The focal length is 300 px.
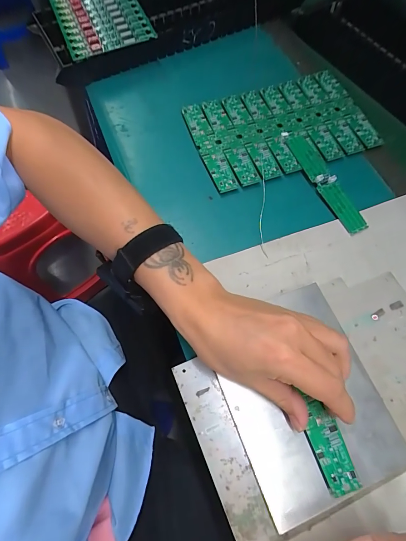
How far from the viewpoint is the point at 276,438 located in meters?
0.257

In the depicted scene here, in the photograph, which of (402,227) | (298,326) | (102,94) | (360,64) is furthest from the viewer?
(360,64)

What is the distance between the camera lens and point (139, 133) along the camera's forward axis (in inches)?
15.70

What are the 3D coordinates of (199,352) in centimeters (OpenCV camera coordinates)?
(-0.3, 6.9, 25.2)

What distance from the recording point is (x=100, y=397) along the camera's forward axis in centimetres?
36.5

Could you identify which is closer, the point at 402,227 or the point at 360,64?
the point at 402,227

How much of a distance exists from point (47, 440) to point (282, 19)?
2.222ft

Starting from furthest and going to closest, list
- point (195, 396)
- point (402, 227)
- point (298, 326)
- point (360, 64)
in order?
1. point (360, 64)
2. point (402, 227)
3. point (195, 396)
4. point (298, 326)

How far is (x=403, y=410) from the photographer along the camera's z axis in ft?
0.897

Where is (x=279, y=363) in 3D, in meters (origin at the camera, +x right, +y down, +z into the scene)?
(0.053, 0.065, 0.210)

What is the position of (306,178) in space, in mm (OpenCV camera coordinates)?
(128, -115, 374)

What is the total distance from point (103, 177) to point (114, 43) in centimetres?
27.4

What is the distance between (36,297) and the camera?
339 millimetres

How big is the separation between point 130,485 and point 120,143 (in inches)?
17.35

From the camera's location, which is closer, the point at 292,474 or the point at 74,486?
the point at 292,474

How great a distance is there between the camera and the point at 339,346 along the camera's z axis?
240mm

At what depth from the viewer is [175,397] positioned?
1.663 feet

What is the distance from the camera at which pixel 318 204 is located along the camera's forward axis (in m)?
0.361

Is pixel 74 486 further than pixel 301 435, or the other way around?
pixel 74 486

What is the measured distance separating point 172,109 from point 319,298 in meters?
0.314

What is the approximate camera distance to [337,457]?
0.809ft

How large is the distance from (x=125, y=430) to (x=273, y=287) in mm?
275

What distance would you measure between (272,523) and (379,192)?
1.168 ft
